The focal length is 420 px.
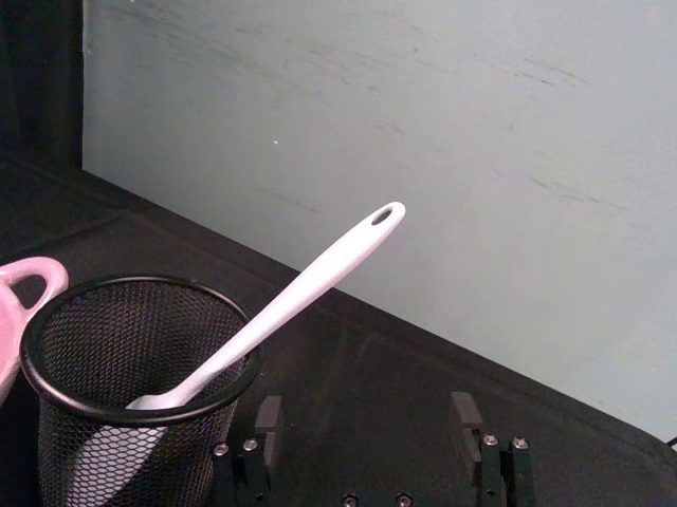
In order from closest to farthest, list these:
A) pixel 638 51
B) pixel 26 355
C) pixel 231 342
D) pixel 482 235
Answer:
pixel 26 355
pixel 231 342
pixel 638 51
pixel 482 235

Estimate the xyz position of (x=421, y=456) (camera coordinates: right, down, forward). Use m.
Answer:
(0.058, 0.141, 0.288)

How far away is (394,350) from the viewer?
377 millimetres

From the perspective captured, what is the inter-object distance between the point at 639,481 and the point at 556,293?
385mm

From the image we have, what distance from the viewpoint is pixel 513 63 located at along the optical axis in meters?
0.578

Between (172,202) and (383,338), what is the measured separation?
61.5cm

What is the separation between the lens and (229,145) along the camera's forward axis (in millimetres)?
756

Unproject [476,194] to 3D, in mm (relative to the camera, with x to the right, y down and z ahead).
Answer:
(219, -94, 657)

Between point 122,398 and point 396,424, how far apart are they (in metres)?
0.188

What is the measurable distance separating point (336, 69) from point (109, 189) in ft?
1.265

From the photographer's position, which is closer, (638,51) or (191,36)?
(638,51)

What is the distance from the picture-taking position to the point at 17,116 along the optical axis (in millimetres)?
764

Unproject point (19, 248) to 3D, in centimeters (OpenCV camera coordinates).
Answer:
(-26.5, -0.5, 34.4)

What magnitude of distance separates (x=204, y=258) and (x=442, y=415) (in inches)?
10.23

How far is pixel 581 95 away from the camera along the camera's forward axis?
22.33 inches

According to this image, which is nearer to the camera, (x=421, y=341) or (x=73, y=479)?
(x=73, y=479)

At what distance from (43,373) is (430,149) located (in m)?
0.606

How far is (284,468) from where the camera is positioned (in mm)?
253

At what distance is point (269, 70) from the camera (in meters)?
0.687

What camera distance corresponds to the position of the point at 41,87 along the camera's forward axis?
2.466ft

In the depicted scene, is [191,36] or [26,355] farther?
[191,36]

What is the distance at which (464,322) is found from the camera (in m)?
0.743

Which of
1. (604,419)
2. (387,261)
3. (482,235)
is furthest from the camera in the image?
(387,261)
